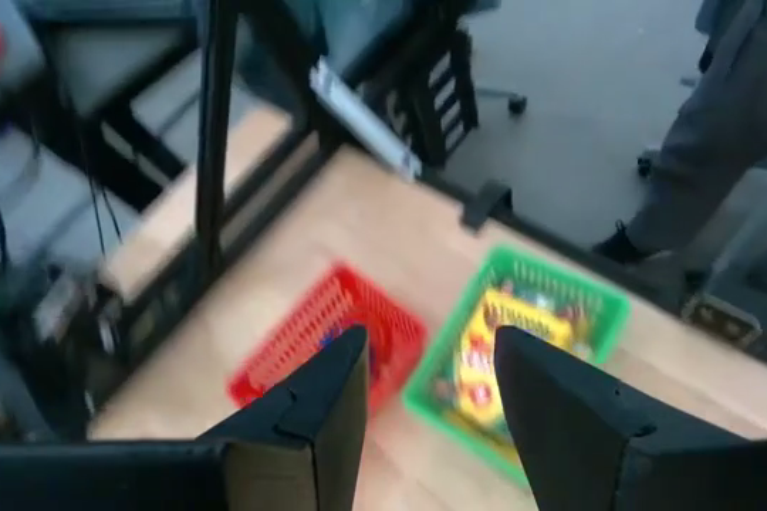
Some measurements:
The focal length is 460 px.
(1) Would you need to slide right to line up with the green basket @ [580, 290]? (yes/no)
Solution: Yes.
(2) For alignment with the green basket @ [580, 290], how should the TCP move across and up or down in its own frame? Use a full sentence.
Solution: Aligning the claw with the green basket @ [580, 290] in the gripper frame takes 13 centimetres to the right and 9 centimetres down.
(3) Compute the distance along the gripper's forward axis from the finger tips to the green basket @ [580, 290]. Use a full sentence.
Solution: Along where the gripper points, the separation between its tips and the green basket @ [580, 290] is 22 centimetres.
